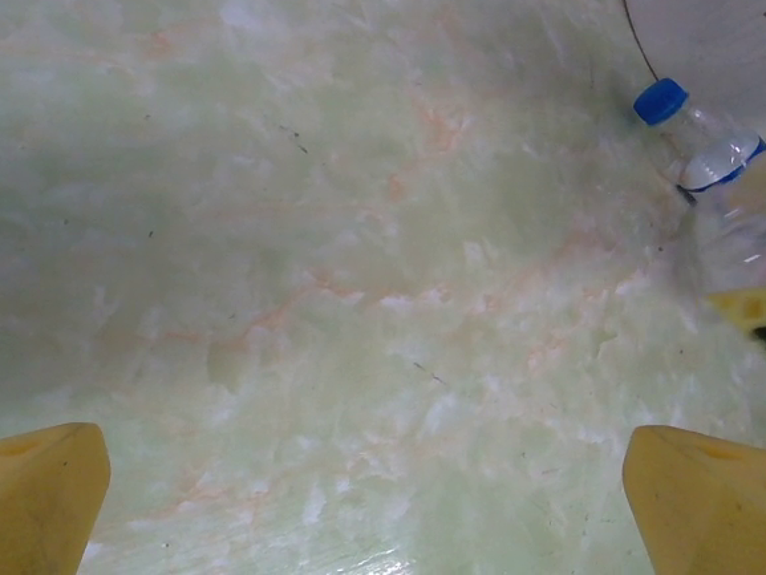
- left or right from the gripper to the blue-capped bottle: right
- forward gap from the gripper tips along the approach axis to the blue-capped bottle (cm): 30.6
